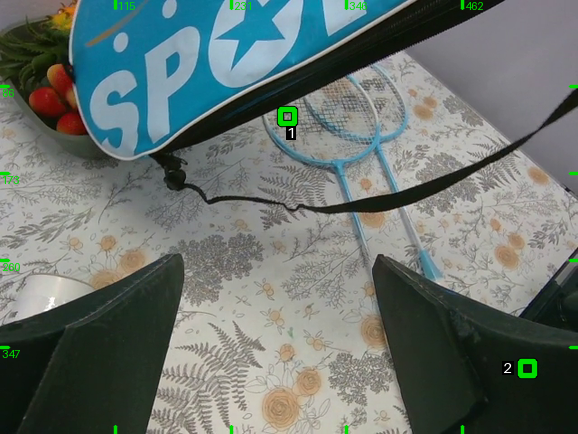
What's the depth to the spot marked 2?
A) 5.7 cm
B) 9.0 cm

A

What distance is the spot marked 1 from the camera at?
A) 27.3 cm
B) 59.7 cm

B

